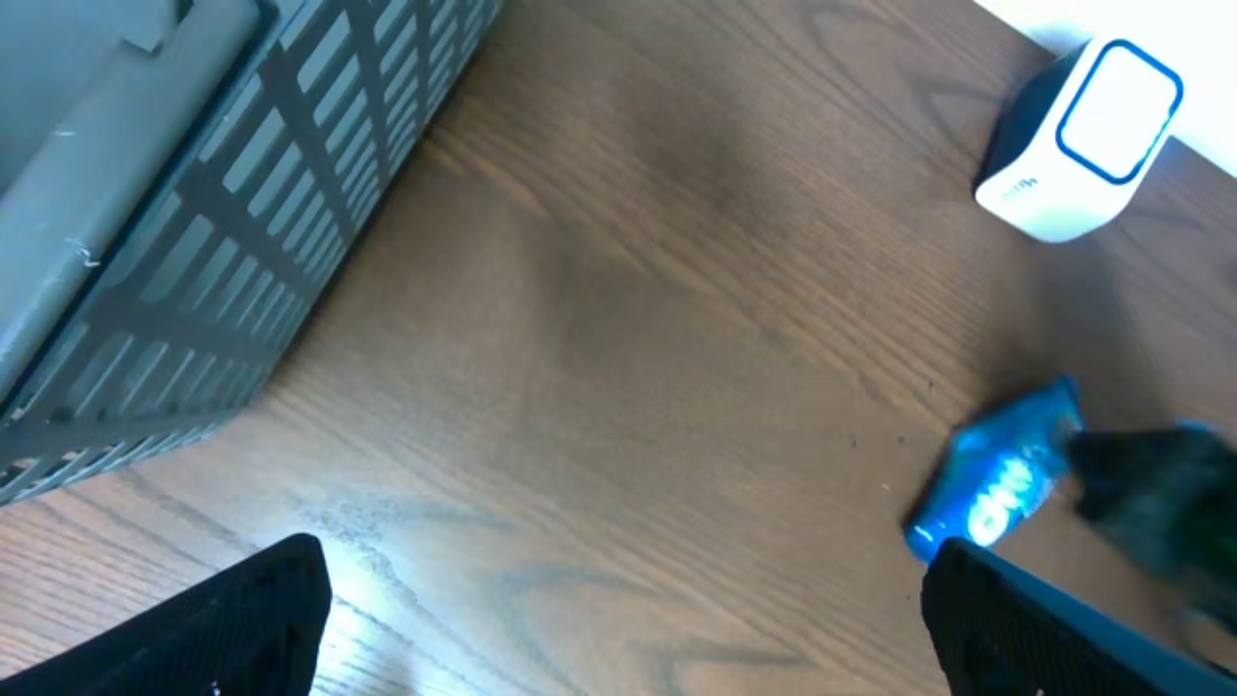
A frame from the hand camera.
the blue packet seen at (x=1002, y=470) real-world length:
6.0 in
